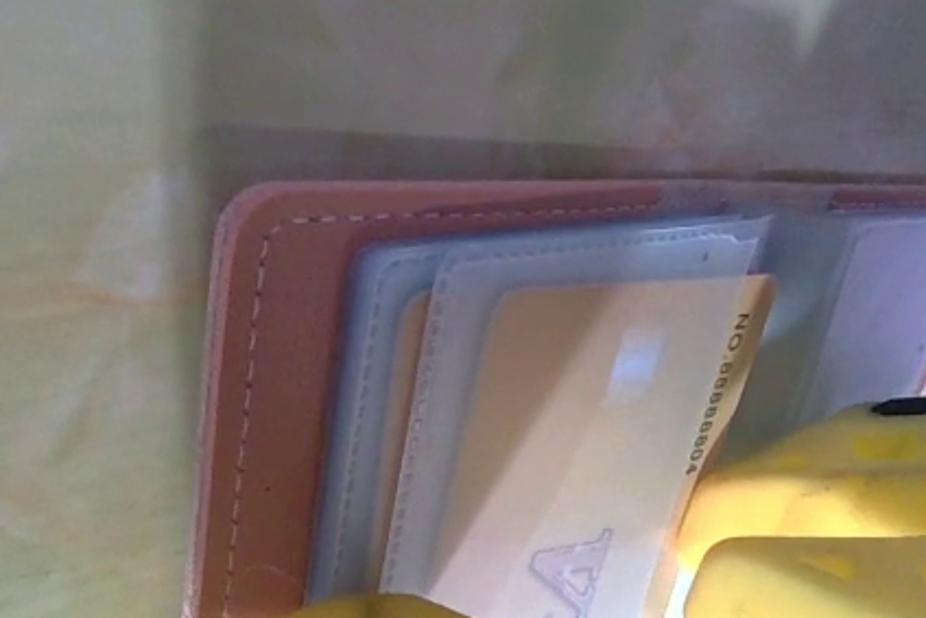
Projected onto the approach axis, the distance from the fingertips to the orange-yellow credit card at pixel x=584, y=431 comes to 18 millimeters.
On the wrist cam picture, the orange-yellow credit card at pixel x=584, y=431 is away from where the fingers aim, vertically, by 8 millimeters up.
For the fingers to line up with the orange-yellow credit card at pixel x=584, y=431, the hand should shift 26 millimeters right.
